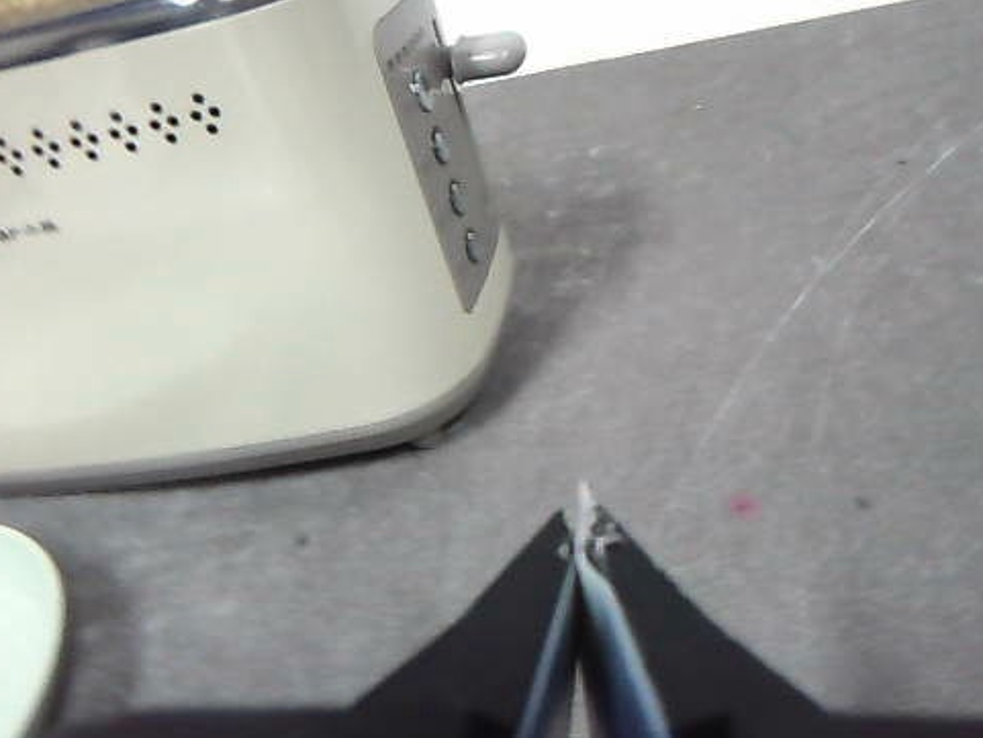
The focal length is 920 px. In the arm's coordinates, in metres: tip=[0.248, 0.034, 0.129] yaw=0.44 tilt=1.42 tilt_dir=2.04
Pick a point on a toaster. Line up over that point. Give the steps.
Toaster: at (213, 250)
Going straight down, the gripper lands: below the image
Offset right in the image ≈ -0.125 m
Offset up in the image ≈ 0.177 m
Image right, in the arm's axes = (cos(yaw), sin(yaw)) = (cos(0.44), sin(0.44)) = (0.905, 0.426)
Image up, in the arm's axes = (-sin(yaw), cos(yaw)) = (-0.426, 0.905)
Move = offset right · image right + offset up · image up = -0.125 · (0.905, 0.426) + 0.177 · (-0.426, 0.905) = (-0.189, 0.107) m
New position = tip + move = (0.248, 0.034) + (-0.189, 0.107) = (0.059, 0.141) m
Length of the move = √((-0.189)² + 0.107²) = 0.217 m
Lined up before the move (within 0.02 m)? 0.217 ≥ 0.02, so no
